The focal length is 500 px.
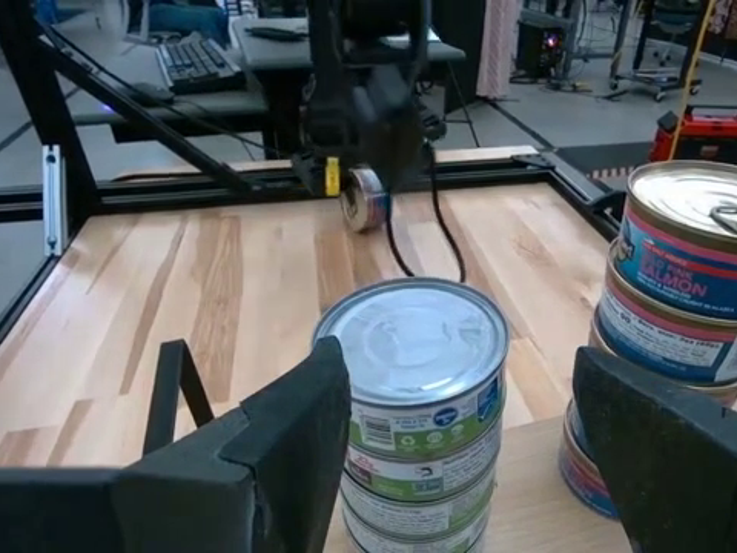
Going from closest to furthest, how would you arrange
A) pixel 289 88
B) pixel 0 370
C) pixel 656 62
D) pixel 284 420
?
pixel 284 420 → pixel 0 370 → pixel 289 88 → pixel 656 62

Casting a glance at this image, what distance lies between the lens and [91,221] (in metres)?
0.75

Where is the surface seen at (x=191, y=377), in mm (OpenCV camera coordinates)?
(-88, 50, 258)

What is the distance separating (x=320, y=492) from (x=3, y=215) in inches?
32.55

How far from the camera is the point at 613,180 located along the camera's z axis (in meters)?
2.87

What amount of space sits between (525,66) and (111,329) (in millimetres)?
4972

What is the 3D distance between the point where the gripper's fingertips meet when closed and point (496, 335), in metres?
0.11

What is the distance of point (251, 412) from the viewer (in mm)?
74

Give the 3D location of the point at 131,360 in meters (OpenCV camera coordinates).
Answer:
(-0.228, 0.082, 0.508)

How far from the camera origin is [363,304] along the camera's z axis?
9.23 inches

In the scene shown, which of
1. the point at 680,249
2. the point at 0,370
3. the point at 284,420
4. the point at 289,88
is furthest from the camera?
the point at 289,88

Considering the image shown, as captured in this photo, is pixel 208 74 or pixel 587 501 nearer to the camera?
pixel 587 501

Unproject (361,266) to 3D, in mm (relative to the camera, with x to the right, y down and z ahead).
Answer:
(-7, -12, 632)

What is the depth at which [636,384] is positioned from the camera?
80mm

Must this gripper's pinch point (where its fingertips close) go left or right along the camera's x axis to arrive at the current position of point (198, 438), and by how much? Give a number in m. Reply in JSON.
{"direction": "left", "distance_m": 0.044}

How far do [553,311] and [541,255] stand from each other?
0.389 feet

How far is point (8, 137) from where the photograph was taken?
352.8cm

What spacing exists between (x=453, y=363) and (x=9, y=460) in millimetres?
396

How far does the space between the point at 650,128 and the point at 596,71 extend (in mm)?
1651

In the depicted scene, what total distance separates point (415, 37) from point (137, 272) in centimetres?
43.1

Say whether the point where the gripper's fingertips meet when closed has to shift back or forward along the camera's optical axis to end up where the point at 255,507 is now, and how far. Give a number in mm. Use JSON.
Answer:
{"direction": "back", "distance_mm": 43}

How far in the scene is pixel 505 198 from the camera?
30.76 inches

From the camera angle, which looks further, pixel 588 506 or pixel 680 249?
pixel 588 506

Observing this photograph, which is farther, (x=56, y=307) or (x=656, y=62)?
(x=656, y=62)

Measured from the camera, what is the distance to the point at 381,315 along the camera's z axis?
227mm

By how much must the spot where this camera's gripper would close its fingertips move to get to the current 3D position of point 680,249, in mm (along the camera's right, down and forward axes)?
(112, -31, 92)

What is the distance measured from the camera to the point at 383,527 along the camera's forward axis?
23.3cm
